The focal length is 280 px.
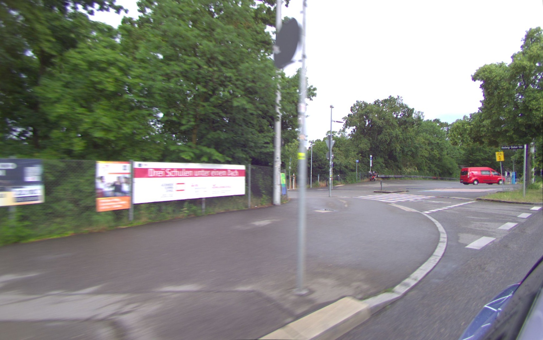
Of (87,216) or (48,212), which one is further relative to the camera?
(48,212)

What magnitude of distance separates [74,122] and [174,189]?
297cm

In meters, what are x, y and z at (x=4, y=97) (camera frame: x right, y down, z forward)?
(-8.01, -2.01, 8.53)

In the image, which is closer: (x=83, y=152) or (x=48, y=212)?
(x=48, y=212)

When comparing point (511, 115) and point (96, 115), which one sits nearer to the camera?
point (96, 115)

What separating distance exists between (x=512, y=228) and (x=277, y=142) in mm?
7827

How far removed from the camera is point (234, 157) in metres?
11.3

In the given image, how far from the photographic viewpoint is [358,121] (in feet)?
140

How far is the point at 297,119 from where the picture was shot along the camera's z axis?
15.8 metres

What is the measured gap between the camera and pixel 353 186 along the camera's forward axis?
33.4 metres

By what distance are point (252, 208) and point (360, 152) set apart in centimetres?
3776

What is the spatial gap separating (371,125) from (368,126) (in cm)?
129

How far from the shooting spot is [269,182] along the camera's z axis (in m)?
12.7

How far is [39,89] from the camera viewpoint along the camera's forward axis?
6.70 metres

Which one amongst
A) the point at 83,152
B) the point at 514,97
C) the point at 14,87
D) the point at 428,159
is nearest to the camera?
the point at 83,152

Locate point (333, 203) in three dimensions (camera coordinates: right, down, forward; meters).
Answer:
(2.98, 1.58, 12.67)

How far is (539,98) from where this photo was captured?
18.8 metres

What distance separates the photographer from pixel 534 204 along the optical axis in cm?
1254

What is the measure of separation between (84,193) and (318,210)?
713 cm

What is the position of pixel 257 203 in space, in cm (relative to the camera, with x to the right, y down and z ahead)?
(-39, 140, 1103)

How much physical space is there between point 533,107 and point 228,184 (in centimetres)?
2416

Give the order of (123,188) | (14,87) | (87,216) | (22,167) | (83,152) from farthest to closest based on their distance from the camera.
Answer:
(14,87), (83,152), (123,188), (87,216), (22,167)

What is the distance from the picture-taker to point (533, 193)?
630 inches
